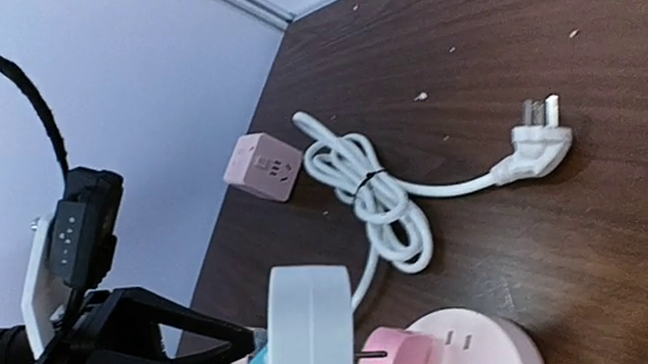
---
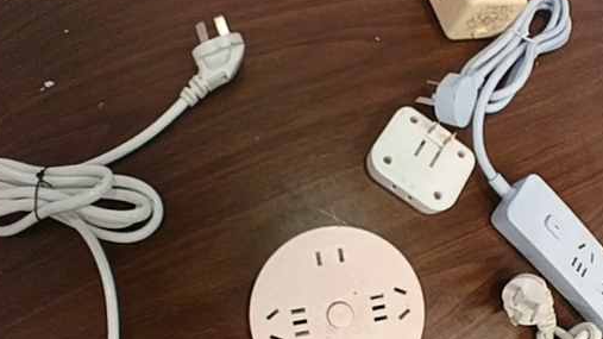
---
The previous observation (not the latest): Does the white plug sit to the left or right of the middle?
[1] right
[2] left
[1]
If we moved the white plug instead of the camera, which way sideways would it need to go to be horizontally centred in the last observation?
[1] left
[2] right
[1]
